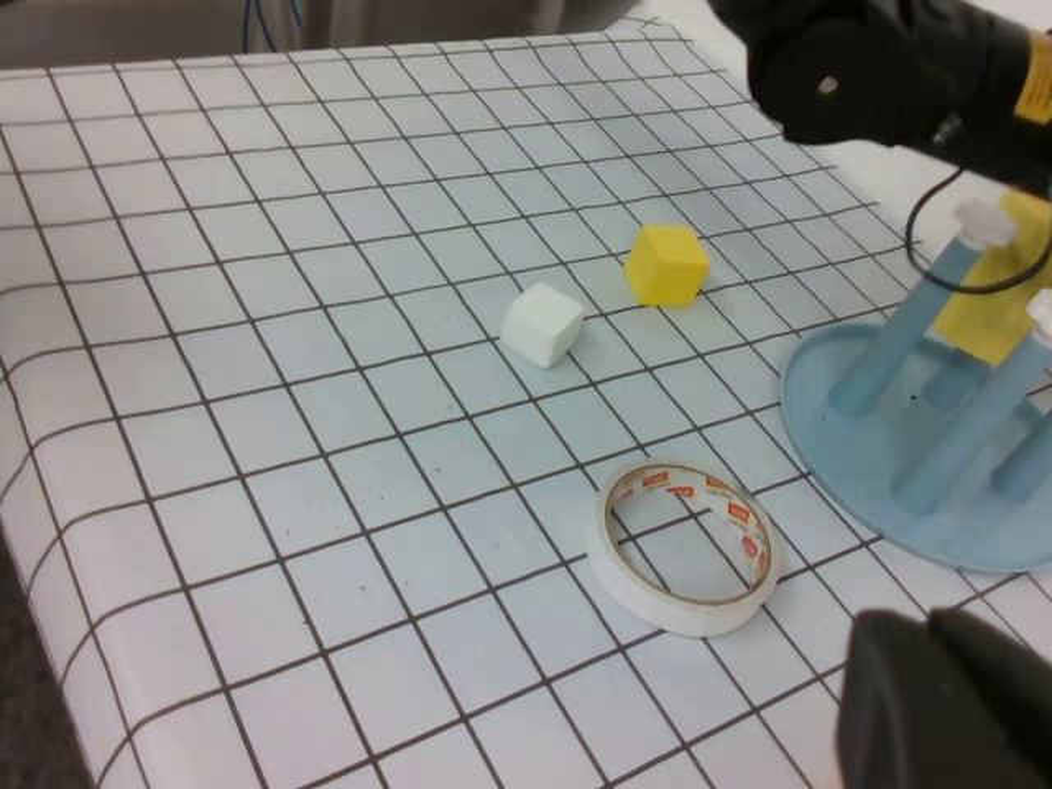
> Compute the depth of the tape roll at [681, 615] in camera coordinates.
43.0cm
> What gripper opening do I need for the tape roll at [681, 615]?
8.5cm
